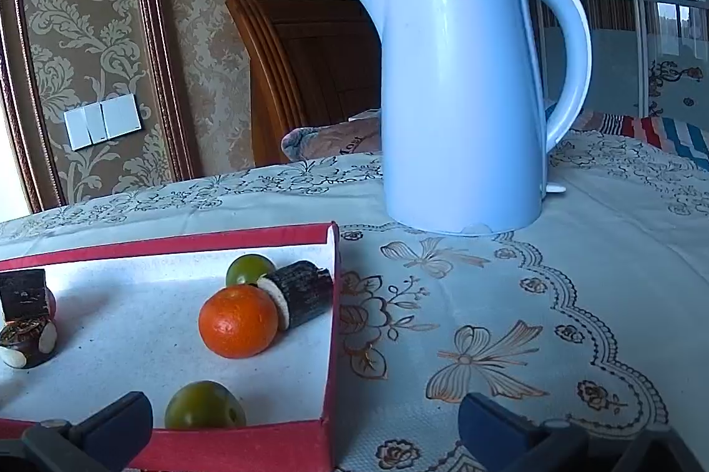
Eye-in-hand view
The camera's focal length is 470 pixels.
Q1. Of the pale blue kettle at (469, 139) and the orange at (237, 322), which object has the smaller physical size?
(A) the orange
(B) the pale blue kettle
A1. (A) the orange

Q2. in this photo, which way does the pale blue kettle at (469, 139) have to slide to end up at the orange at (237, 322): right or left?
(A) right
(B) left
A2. (B) left

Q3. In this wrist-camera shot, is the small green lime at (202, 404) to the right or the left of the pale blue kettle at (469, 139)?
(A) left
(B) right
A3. (A) left

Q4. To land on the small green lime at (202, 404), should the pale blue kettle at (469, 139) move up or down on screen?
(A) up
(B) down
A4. (B) down

